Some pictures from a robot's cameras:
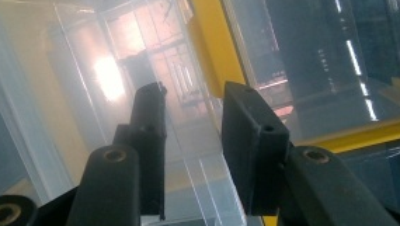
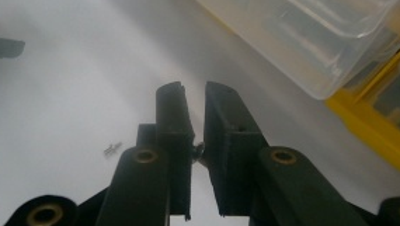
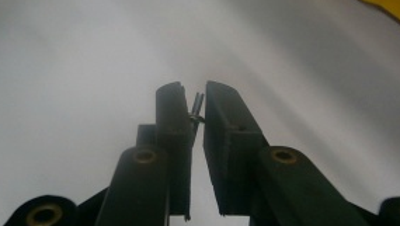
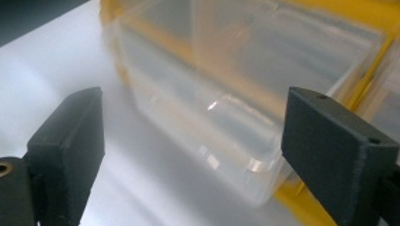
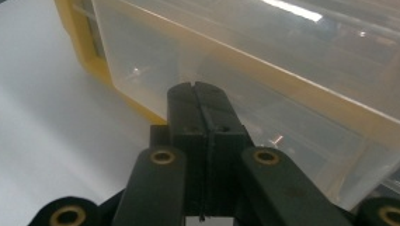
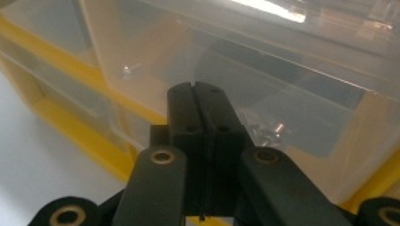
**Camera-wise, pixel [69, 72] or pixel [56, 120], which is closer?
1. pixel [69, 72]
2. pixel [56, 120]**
1

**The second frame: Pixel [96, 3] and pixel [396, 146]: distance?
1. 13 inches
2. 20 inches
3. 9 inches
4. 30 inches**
1

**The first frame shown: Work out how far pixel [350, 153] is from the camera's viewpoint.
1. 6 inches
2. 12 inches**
1

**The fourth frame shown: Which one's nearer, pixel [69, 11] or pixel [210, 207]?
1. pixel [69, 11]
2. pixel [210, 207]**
2

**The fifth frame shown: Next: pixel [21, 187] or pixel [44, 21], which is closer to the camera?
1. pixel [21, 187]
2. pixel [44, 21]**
1

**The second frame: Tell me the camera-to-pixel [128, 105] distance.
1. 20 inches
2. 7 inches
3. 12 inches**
3

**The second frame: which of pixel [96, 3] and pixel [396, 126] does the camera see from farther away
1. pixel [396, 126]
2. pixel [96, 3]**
2

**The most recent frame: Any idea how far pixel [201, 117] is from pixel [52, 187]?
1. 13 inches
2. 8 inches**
2

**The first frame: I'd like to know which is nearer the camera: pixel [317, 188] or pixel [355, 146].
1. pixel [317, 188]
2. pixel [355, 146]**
1

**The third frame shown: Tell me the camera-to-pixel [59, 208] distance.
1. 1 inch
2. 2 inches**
2

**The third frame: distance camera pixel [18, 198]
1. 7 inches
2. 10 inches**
1

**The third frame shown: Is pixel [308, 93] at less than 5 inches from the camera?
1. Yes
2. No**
2

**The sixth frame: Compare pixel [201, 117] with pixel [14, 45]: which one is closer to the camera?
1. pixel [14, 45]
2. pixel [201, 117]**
2

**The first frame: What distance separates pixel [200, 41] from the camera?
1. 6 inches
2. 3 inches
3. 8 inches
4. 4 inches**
1

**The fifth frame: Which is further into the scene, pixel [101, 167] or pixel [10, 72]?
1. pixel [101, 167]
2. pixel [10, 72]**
2

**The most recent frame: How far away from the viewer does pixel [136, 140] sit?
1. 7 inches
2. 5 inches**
1

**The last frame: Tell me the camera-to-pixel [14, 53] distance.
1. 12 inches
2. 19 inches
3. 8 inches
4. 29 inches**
3

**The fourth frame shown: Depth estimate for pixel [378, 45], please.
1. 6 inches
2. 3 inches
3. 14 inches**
1

